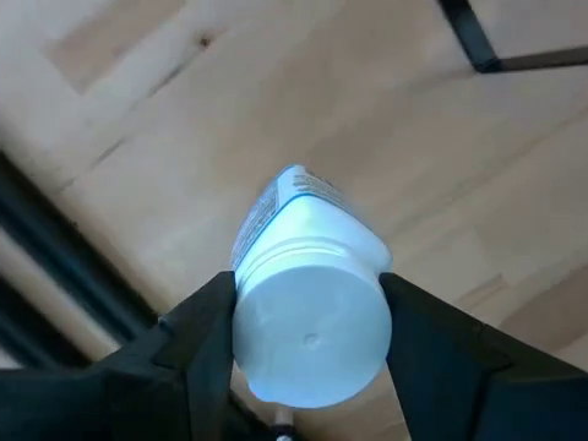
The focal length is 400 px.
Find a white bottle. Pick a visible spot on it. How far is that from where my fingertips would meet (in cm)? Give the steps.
Where the fingertips would meet: at (315, 293), depth ≈ 11.0 cm
White bottle: at (312, 324), depth ≈ 8.9 cm
Ahead = object depth - fingertip depth = 8.9 - 11.0 = -2.1 cm
Right of the fingertips ≈ -0.2 cm
Down from the fingertips ≈ 0.3 cm
Straight-line distance = sqrt(ahead^2 + right^2 + down^2) = sqrt((-2.1)^2 + (-0.2)^2 + 0.3^2) = 2.1 cm
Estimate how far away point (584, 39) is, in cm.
18.8
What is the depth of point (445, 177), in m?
0.210
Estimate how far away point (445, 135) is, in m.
0.203
